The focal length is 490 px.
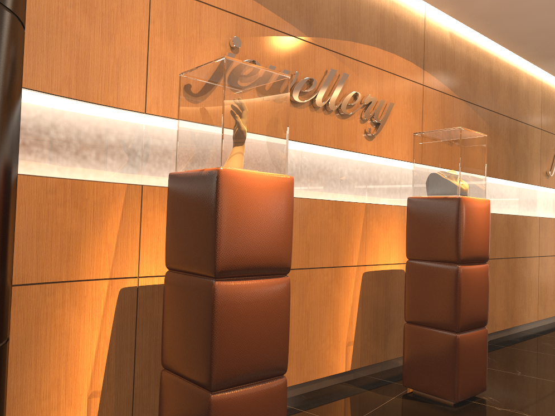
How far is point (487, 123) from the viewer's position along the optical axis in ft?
18.0

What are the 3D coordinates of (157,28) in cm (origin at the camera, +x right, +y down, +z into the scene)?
(-69, -103, 282)

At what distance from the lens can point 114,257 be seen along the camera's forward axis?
105 inches

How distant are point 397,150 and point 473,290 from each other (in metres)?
1.40

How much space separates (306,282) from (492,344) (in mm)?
2964

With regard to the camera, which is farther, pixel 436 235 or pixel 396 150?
pixel 396 150

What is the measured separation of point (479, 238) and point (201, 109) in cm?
238

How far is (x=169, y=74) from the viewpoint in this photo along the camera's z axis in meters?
2.87

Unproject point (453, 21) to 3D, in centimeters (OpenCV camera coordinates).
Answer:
(178, -189, 500)

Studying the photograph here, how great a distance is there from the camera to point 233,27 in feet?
10.4

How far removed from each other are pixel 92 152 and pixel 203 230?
2.73ft

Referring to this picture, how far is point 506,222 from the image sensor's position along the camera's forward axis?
5791 millimetres

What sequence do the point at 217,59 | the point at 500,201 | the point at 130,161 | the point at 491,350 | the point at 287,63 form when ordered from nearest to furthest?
the point at 217,59 < the point at 130,161 < the point at 287,63 < the point at 491,350 < the point at 500,201

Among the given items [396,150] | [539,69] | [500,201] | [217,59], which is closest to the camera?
[217,59]

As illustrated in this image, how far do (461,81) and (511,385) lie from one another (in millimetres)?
2955

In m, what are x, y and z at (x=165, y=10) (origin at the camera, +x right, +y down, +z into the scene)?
(-0.65, -1.14, 2.86)

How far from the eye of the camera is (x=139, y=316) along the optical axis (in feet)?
9.03

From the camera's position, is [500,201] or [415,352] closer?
[415,352]

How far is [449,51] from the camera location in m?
4.94

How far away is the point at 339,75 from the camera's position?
12.7 feet

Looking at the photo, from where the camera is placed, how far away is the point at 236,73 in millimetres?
2237

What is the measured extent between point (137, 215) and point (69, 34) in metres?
0.99

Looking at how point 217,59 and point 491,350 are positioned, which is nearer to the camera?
point 217,59
